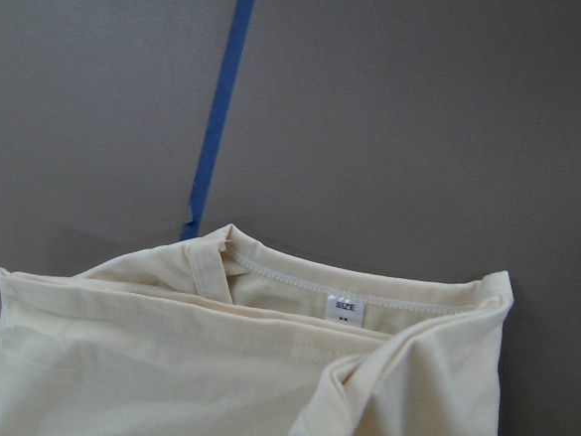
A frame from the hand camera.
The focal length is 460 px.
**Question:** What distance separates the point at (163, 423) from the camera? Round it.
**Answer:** 0.27 metres

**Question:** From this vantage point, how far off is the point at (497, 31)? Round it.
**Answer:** 0.23 metres

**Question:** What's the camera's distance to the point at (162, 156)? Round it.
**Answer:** 0.27 metres

